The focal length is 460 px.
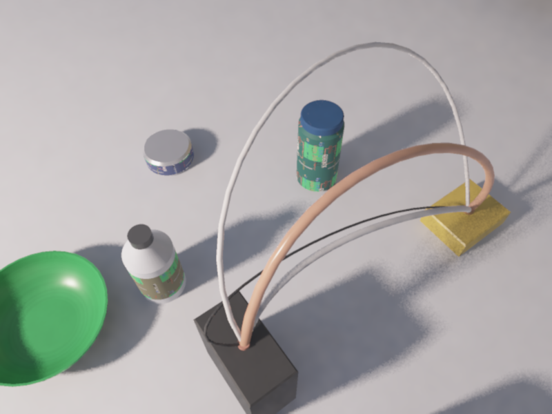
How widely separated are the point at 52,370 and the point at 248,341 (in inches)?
11.34

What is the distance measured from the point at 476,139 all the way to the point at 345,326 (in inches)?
17.43

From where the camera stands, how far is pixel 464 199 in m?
0.726

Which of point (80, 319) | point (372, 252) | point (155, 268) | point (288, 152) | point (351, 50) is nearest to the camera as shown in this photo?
point (351, 50)

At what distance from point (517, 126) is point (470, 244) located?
0.311m

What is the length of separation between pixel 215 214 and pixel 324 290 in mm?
218

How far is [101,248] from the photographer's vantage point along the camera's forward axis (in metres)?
0.724

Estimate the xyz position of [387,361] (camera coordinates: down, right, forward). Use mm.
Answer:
(208, 150, 619)

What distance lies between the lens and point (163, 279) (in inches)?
24.25

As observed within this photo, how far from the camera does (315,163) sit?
71.4cm

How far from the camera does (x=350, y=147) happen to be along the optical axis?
0.837m

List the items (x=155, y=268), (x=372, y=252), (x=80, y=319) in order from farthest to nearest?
(x=372, y=252), (x=80, y=319), (x=155, y=268)

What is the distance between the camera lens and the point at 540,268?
0.695 m

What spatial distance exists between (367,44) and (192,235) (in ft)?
1.304

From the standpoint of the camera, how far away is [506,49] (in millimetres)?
990

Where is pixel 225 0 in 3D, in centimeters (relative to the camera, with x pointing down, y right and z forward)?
(-49.7, -12.0, 110.9)

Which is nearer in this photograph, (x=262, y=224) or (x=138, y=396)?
(x=138, y=396)

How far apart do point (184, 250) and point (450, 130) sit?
53.1 centimetres

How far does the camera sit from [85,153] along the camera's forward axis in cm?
83.7

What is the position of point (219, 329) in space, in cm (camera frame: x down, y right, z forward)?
(13.7, -6.3, 51.6)

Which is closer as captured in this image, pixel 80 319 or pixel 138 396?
pixel 138 396

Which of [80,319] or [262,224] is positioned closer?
[80,319]

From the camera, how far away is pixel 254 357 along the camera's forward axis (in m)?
0.497
